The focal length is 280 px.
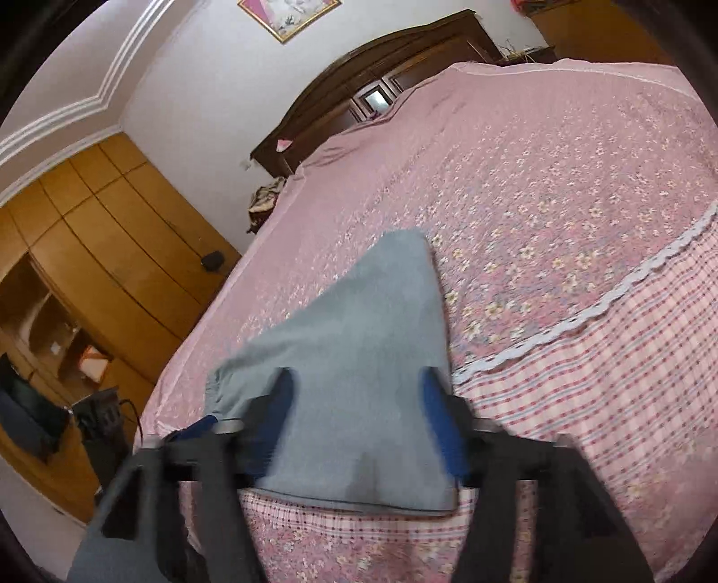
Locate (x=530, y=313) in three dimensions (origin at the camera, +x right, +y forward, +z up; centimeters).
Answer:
(12.5, 17.8, -0.9)

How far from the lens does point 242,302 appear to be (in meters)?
0.691

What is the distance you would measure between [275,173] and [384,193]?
6.604 ft

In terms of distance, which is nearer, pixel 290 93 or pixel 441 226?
pixel 441 226

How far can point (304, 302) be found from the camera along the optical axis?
425mm

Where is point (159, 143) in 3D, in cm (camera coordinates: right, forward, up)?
(-208.0, 196.4, 163.4)

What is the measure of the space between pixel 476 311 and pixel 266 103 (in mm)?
2419

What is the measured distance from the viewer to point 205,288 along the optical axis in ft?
7.593

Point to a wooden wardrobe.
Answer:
(90, 251)

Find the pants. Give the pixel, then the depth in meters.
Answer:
[359,358], 0.232 meters

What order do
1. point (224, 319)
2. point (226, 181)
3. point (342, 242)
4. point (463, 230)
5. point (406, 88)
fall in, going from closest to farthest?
1. point (463, 230)
2. point (342, 242)
3. point (224, 319)
4. point (406, 88)
5. point (226, 181)

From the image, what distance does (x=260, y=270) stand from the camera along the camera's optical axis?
0.770m

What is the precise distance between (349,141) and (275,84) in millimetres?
1028

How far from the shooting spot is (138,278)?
1748mm

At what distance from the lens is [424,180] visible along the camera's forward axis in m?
0.435

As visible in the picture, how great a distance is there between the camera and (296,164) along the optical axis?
79.48 inches

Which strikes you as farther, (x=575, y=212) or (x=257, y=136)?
(x=257, y=136)

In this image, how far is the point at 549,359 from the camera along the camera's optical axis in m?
0.147

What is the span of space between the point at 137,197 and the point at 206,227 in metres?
0.852
